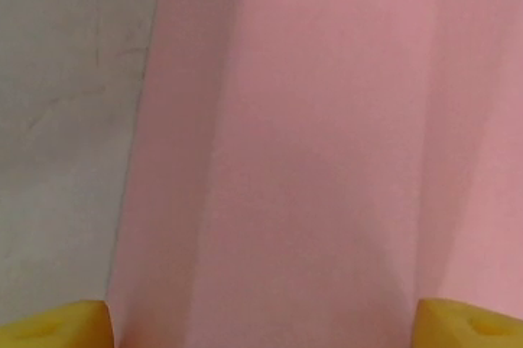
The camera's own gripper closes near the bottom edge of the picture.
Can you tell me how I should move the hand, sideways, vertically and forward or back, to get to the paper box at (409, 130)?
Right: 2.5 centimetres; up: 2.8 centimetres; forward: 1.8 centimetres
